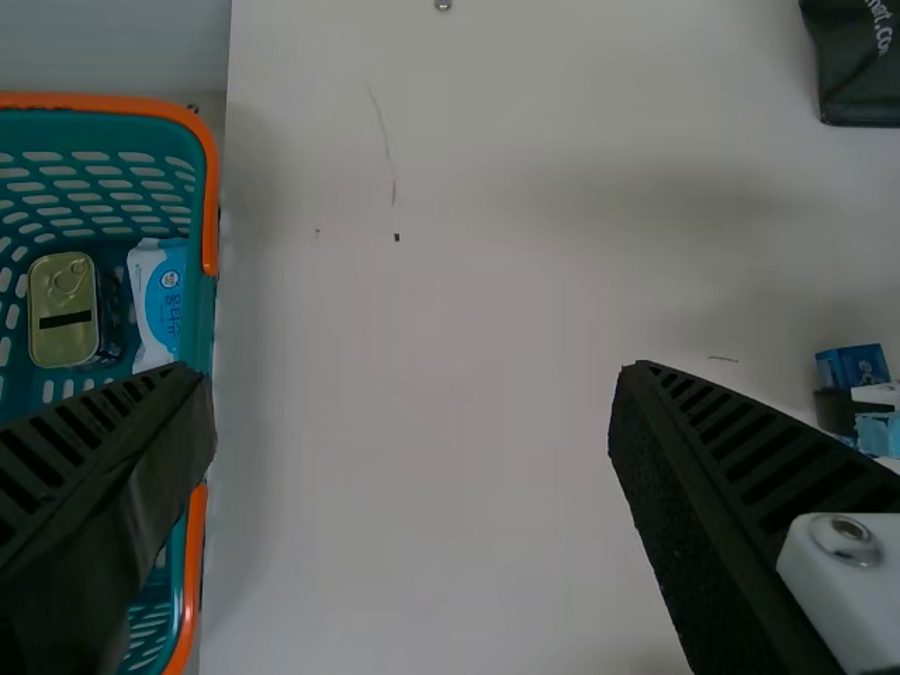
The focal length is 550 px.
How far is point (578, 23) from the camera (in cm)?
46.4
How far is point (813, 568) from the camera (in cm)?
6.0
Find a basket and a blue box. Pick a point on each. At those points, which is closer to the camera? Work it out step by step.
Basket: at (101, 172), depth ≈ 42.7 cm
Blue box: at (848, 366), depth ≈ 37.6 cm
Comparison: 37.6 < 42.7
Closer to the camera: blue box
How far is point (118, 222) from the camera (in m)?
0.497
